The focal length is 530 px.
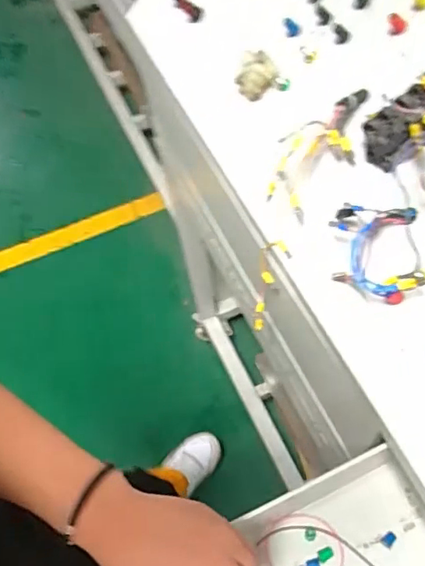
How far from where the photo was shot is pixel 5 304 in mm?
1894

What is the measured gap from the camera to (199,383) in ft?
5.504

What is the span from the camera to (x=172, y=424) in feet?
5.403

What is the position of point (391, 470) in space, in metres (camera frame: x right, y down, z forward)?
(0.206, 0.217, 0.584)

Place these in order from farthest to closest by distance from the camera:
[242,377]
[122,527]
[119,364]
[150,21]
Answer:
[119,364], [242,377], [150,21], [122,527]

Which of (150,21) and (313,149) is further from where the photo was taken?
(150,21)

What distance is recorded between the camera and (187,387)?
169.0 cm

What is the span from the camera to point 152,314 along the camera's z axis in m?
1.824

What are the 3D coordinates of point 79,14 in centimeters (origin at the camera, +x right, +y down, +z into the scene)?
(-58.1, -117.9, 257.0)

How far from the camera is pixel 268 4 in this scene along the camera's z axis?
2.216 ft

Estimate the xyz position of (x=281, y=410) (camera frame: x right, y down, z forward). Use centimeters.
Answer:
(18.6, 34.9, 141.4)

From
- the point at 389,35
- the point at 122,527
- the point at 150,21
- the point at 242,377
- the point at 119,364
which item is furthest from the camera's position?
the point at 119,364

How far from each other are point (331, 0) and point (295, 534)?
583 mm

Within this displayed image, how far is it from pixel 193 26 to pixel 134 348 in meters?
1.208

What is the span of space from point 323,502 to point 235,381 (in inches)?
37.09

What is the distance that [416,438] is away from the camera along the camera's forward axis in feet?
1.555

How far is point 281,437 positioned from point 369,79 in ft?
3.364

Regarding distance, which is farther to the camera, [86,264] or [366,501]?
[86,264]

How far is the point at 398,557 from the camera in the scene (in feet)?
1.751

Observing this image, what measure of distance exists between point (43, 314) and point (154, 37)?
1.224 meters

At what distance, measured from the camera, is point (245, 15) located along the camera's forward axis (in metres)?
0.710

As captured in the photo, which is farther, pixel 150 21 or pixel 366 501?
pixel 150 21

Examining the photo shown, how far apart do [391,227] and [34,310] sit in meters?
1.584
